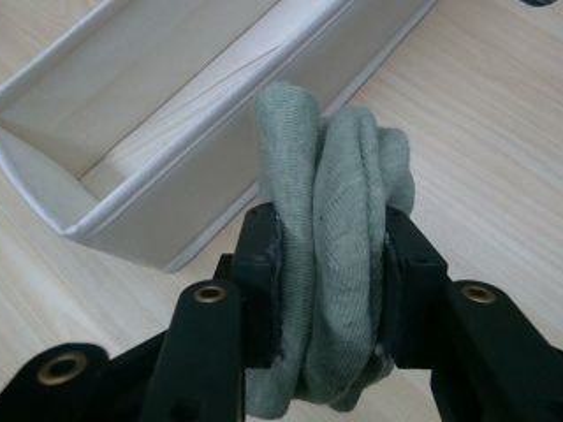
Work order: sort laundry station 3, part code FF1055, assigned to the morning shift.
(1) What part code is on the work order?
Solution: FF1055
(2) In this image, is the surface at column 271, row 350 over 3.4 centimeters away from the camera?
Solution: Yes.
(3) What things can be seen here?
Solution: A grey-green cloth, a long white bin, black gripper jaws, a pale wood-grain surface and part of a dark object at the top right edge.
(4) Please determine how far apart the box at column 155, row 123 and the cloth at column 329, row 254 are. (in cm)
Solution: 25.3 centimeters.
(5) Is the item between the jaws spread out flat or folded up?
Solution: It is folded up.
(6) How far is the cloth at column 329, row 254 from me, looking through this camera in cm?
Solution: 8.3 centimeters.
(7) i need the depth for the surface at column 116, row 400
(in cm)
Solution: 6.1 centimeters.
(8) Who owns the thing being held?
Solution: Can't tell from the photo.
